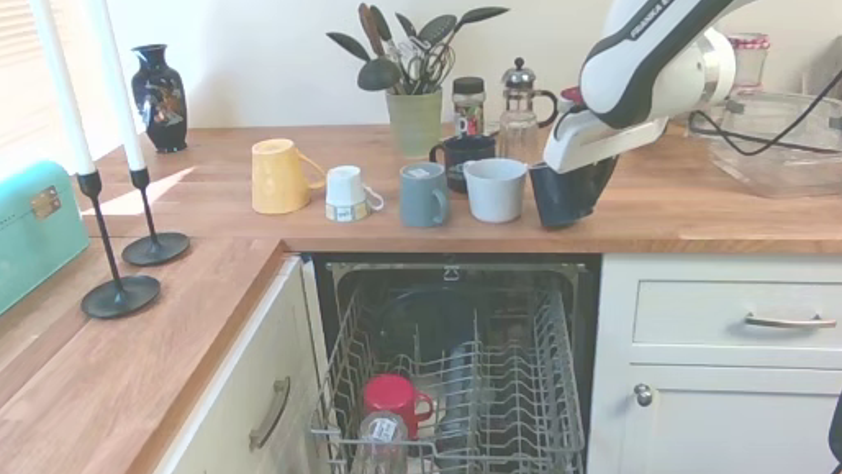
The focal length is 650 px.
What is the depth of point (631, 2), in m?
0.766
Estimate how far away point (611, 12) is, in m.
0.795
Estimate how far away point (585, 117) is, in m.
0.861
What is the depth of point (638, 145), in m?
0.937
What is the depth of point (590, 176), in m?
0.937
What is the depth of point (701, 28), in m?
0.616
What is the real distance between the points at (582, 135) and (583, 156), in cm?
4.2
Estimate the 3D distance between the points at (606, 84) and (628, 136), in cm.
23.5
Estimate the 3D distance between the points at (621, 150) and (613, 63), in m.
0.257
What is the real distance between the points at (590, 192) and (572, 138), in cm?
14.4
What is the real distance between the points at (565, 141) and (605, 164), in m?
0.123
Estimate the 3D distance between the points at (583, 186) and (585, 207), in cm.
3.9
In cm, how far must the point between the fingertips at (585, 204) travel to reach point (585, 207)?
1.7
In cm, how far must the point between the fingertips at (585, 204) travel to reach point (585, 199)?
2.8
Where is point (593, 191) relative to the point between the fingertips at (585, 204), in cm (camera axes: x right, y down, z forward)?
0.3, -2.0, -3.2
